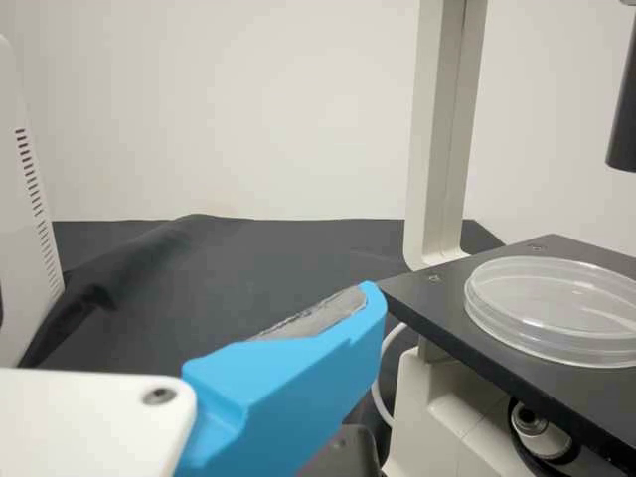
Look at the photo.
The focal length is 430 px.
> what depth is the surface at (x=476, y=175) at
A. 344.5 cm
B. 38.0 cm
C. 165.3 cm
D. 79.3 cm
D
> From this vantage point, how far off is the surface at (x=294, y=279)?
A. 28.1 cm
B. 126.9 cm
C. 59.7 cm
C
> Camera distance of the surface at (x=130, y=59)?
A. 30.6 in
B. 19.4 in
A
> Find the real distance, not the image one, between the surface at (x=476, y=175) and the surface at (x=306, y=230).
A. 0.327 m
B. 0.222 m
A
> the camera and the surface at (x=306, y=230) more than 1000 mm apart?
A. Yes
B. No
B
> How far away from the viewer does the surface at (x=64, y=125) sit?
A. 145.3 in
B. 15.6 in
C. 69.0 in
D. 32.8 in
D
